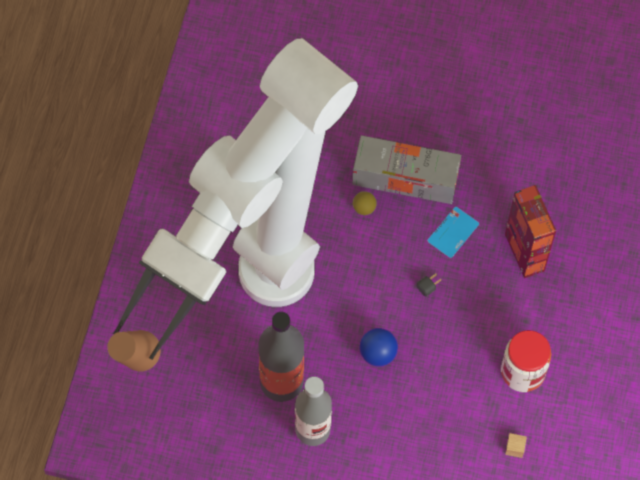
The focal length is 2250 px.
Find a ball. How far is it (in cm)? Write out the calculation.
Position in the image: (378, 347)
Opposite edges: (379, 328), (379, 366)
Apparent size = 366 - 328 = 38 px
Real size ≈ 6.5 cm
Distance from the camera = focal length * real size / apparent size = 2250 * 6.5 / 38 = 384.9 cm
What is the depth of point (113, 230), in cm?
485.5
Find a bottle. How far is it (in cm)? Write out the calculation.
Position in the image: (313, 413)
Opposite edges: (296, 410), (330, 412)
Apparent size = sqrt((330 - 296)^2 + (412 - 410)^2) = 34 px
Real size ≈ 5.6 cm
Distance from the camera = focal length * real size / apparent size = 2250 * 5.6 / 34 = 370.6 cm
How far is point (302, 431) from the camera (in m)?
3.802
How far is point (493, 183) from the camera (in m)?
4.051
